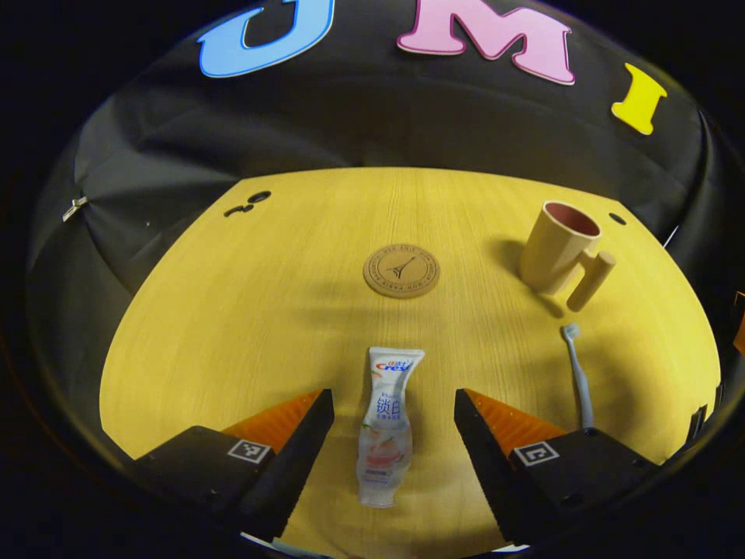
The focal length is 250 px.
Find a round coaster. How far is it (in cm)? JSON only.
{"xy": [400, 266], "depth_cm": 29.7}
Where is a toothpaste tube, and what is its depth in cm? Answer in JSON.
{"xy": [386, 429], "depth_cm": 15.1}
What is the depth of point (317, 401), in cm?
12.4
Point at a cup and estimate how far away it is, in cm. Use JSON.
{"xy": [565, 234], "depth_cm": 20.8}
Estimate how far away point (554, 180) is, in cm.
47.3
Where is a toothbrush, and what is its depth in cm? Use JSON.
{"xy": [569, 331], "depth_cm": 23.1}
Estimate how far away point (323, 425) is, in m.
0.118
